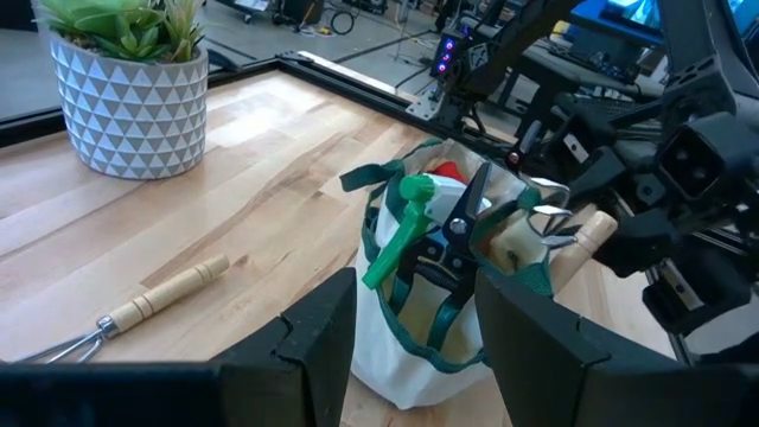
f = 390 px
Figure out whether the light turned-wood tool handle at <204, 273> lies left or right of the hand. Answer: left
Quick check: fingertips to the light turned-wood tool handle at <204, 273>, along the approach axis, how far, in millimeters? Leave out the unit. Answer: 180
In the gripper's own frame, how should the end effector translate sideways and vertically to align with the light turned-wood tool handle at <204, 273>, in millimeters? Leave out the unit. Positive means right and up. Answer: -156, -94
